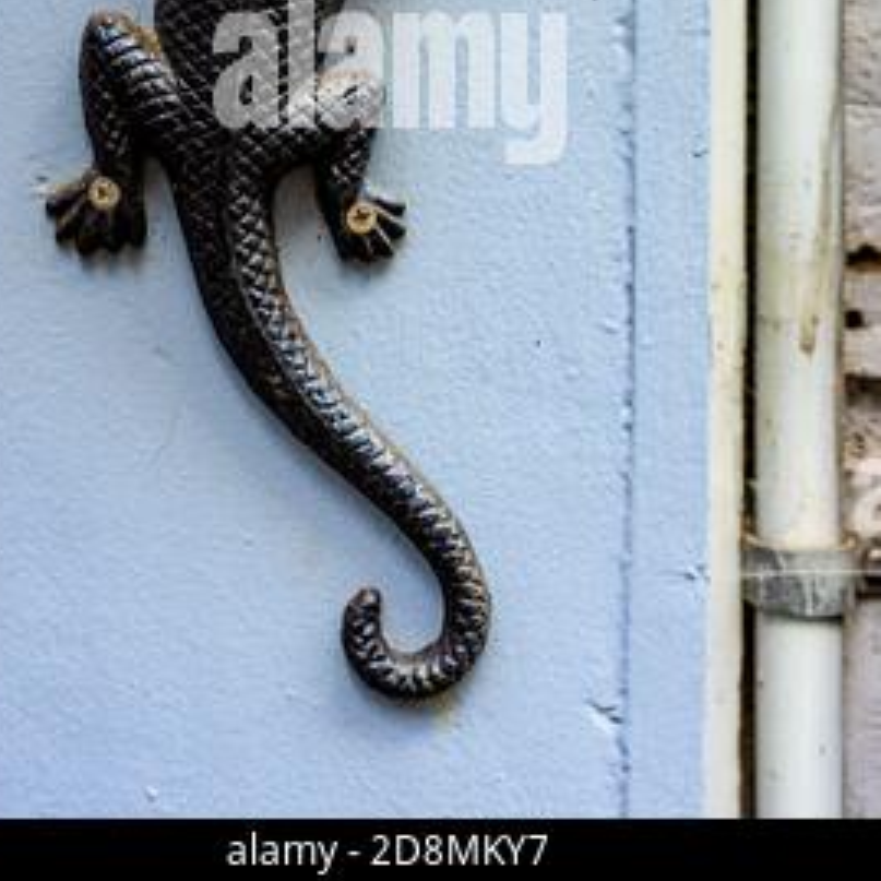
[request] Let me know the depth of the metal clamp on pipe at [800, 581]. Roughly is fine.
[reply] 58 cm
[request] Quick check: how far is the spot at [374, 289] from the metal clamp on pipe at [800, 581]? Roughly is fine.
[reply] 14 cm
[request] What's the distance between the spot at [676, 633] and the spot at [447, 70]? Roughly is fine.
[reply] 15 cm
